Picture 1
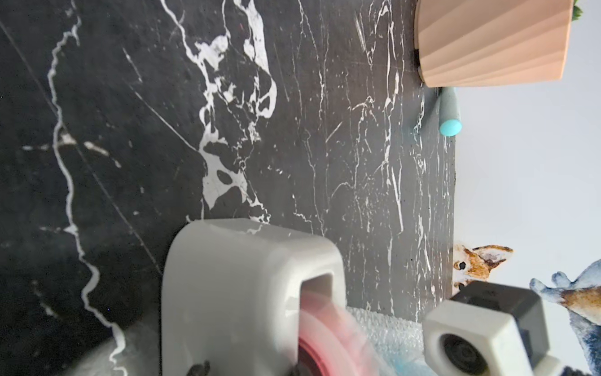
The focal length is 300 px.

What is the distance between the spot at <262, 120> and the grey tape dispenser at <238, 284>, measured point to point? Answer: ~8.7cm.
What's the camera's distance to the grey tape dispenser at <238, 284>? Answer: ~8.7cm.
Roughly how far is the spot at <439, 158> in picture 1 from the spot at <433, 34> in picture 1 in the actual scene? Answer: ~19.7cm.
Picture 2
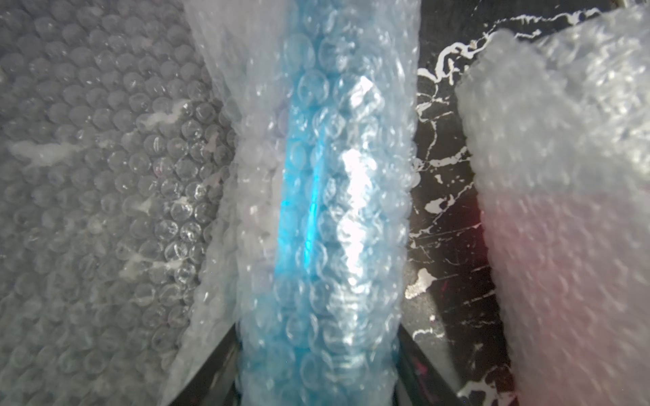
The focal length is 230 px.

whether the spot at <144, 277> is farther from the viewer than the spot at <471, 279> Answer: No.
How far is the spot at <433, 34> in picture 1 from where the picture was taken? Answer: ~36.3cm.
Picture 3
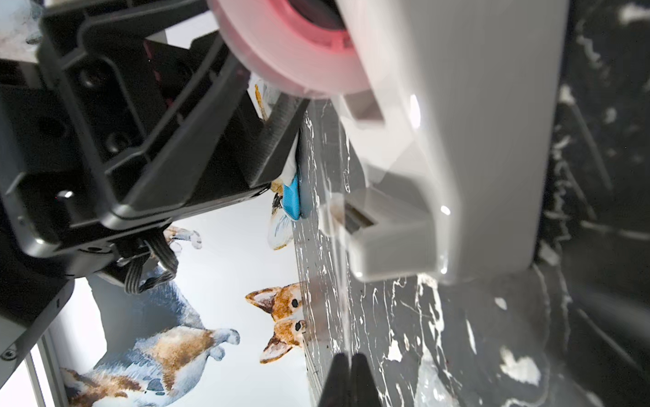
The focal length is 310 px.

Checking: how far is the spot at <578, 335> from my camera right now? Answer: ~6.4cm.
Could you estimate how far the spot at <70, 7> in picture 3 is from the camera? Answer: ~10.1cm.
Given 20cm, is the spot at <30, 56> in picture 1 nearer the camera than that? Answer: Yes.
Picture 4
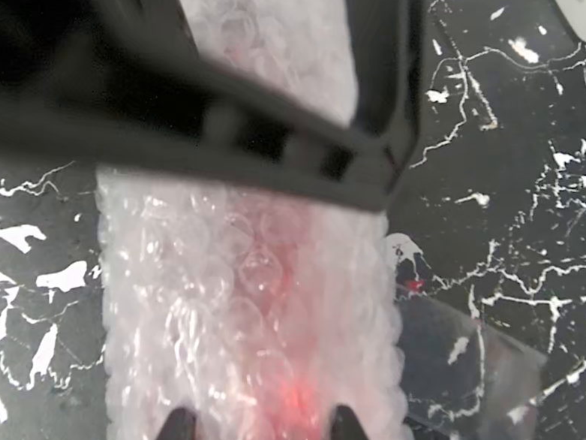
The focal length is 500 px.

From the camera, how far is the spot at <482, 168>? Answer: ~19.7cm.
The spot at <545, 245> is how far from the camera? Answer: ~19.6cm.
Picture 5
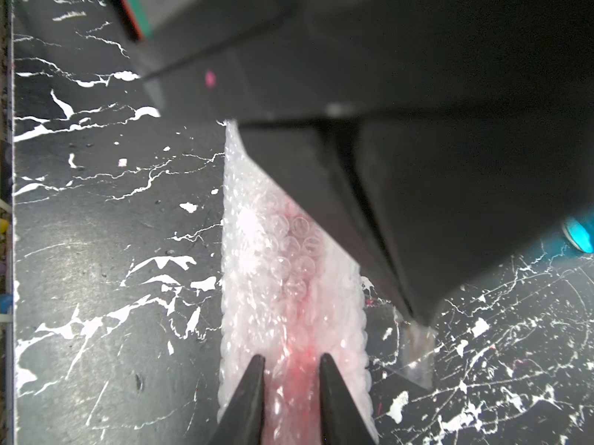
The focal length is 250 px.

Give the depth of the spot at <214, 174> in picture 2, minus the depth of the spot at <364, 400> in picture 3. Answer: 4.3cm.
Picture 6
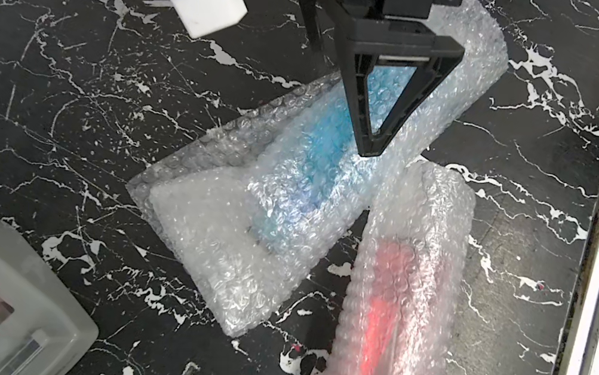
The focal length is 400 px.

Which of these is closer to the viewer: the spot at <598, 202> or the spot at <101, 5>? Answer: The spot at <598, 202>.
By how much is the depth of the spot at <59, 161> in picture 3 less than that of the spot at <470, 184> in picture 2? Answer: 2.9cm.
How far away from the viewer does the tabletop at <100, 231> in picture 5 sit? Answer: ~13.8cm.
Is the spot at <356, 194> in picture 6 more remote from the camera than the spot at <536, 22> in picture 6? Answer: No.
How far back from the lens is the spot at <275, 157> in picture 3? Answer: ~13.8cm.
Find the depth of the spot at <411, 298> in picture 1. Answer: ~40.1cm.
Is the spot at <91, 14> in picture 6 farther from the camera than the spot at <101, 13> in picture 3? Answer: Yes.
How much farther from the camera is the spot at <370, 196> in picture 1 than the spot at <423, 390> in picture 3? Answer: 13.0cm.
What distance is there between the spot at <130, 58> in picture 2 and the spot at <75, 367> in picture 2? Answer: ~14.0cm.
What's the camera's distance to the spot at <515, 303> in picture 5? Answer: ~22.8cm.
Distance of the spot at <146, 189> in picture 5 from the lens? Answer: ~15.3cm.
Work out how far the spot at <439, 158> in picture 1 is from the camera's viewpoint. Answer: ~51.0cm.
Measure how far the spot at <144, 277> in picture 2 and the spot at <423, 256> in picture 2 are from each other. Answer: ~14.3cm.
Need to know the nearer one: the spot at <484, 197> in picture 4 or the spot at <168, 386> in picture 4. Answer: The spot at <168, 386> in picture 4.
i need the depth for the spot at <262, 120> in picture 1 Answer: ~15.2cm.
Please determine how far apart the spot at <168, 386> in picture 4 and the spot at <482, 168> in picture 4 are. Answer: ~14.2cm.
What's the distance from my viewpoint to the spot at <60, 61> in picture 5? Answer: ~16.4cm.
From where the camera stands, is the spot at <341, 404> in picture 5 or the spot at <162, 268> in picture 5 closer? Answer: The spot at <341, 404> in picture 5.
